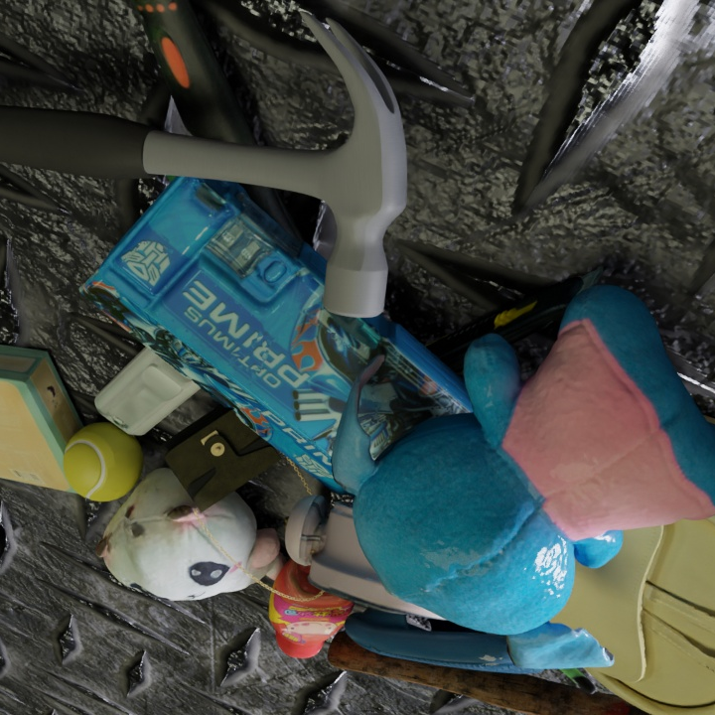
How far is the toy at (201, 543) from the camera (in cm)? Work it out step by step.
Edges: (102, 560), (280, 561)
Physical span ≈ 15.1 cm
Span in pixels = √((280 - 102)² + (561 - 560)²) = 178 px
Focal length ≈ 910 px
Depth = focal length × physical span / span in pixels = 910 × 15.1 / 178 = 77.2 cm
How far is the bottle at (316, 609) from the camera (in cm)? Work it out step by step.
Edges: (276, 577), (343, 627)
Physical span ≈ 7.5 cm
Span in pixels = √((343 - 276)² + (627 - 577)²) = 84 px
Depth = focal length × physical span / span in pixels = 910 × 7.5 / 84 = 81.2 cm
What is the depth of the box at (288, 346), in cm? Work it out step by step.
Edges: (139, 217), (398, 438)
Physical span ≈ 20.6 cm
Span in pixels = √((398 - 139)² + (438 - 217)²) = 340 px
Depth = focal length × physical span / span in pixels = 910 × 20.6 / 340 = 55.1 cm
